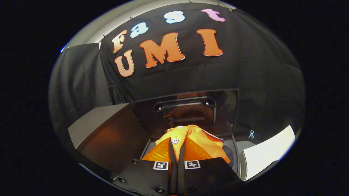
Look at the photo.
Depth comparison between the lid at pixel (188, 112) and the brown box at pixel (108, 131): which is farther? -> Looks like the lid.
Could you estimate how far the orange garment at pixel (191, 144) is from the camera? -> Somewhere near 4.2 inches.
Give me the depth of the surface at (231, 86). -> I'd say 26.7 inches.
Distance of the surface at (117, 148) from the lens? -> 7.9 inches from the camera.
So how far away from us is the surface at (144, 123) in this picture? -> About 14.7 inches.
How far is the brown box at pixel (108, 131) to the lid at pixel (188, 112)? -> About 11.6 inches apart.
